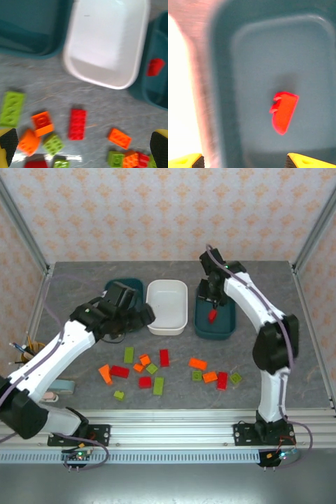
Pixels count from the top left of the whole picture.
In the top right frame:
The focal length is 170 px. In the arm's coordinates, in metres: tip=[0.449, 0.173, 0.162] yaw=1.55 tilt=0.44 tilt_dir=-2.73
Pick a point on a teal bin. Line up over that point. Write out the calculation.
Teal bin: pixel (218, 104)
Where the gripper would land: (264, 118)
Offset right in the image ≈ -0.046 m
Offset up in the image ≈ 0.025 m
Image right, in the arm's axes = (cos(yaw), sin(yaw)) = (cos(1.55), sin(1.55)) = (0.021, 1.000)
Image up, in the arm's axes = (-sin(yaw), cos(yaw)) = (-1.000, 0.021)
Move = offset right × image right + offset up × image up = -0.046 × (0.021, 1.000) + 0.025 × (-1.000, 0.021) = (-0.026, -0.045) m
Goal = tip + move = (0.449, 0.173) + (-0.026, -0.045) = (0.423, 0.128) m
Length of the move = √((-0.026)² + (-0.045)²) = 0.052 m
Lined up already (within 0.02 m)? 0.052 ≥ 0.02, so no
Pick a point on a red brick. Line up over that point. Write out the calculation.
Red brick: pixel (283, 112)
Where the gripper would land: (264, 118)
Offset right in the image ≈ 0.026 m
Offset up in the image ≈ 0.015 m
Image right, in the arm's axes = (cos(yaw), sin(yaw)) = (cos(1.55), sin(1.55)) = (0.021, 1.000)
Image up, in the arm's axes = (-sin(yaw), cos(yaw)) = (-1.000, 0.021)
Move = offset right × image right + offset up × image up = 0.026 × (0.021, 1.000) + 0.015 × (-1.000, 0.021) = (-0.014, 0.026) m
Goal = tip + move = (0.449, 0.173) + (-0.014, 0.026) = (0.435, 0.199) m
Length of the move = √((-0.014)² + 0.026²) = 0.030 m
Lined up already (within 0.02 m)? 0.030 ≥ 0.02, so no
